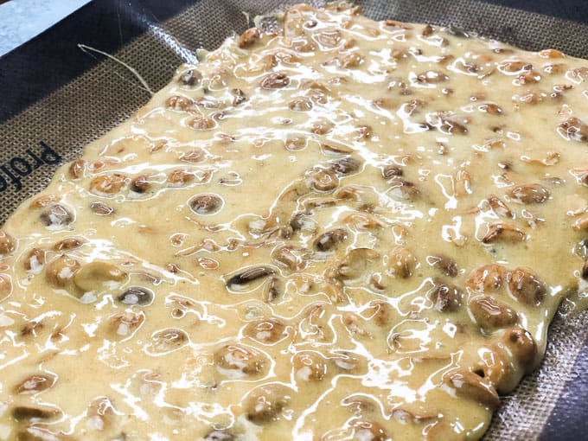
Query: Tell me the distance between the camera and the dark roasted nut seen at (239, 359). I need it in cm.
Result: 28.1cm, roughly.
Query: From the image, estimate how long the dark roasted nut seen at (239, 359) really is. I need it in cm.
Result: It measures roughly 1.4cm.
